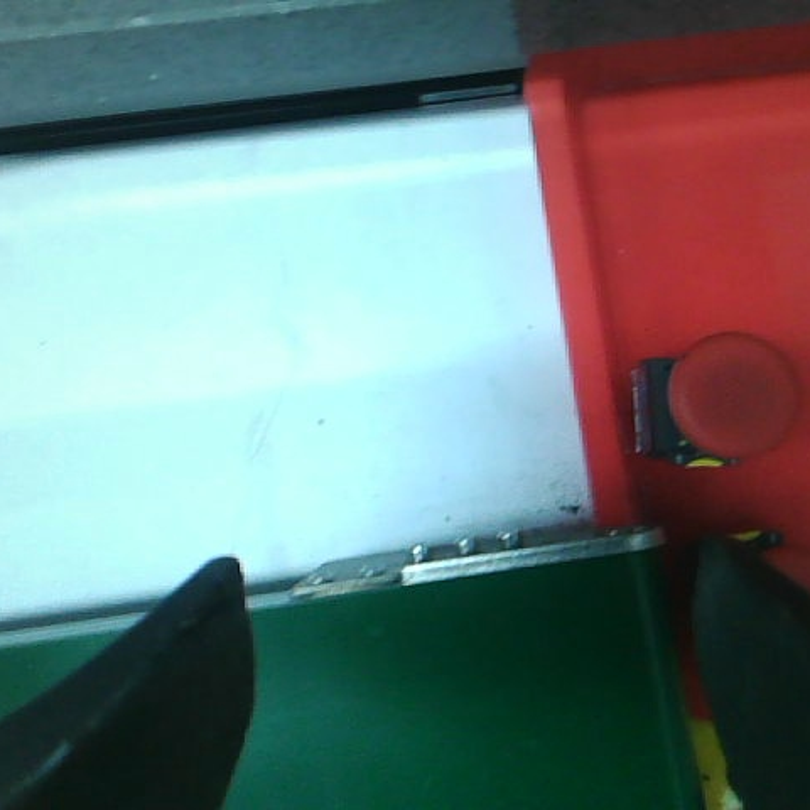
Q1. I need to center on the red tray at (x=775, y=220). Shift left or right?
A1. right

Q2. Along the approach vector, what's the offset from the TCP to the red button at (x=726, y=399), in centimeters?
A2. 12.7 centimeters

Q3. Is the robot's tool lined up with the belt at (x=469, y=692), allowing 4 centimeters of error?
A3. nope

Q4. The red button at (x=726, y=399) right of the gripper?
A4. yep

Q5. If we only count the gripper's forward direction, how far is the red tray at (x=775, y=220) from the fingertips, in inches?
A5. 9.0 inches

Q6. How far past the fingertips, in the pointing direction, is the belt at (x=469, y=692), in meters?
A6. 0.095 meters

